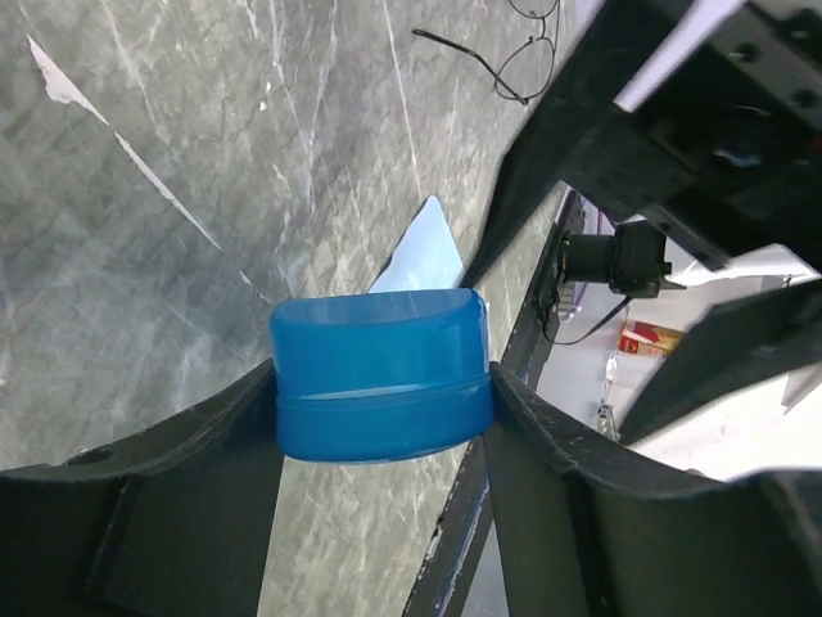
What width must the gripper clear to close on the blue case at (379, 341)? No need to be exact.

5 cm

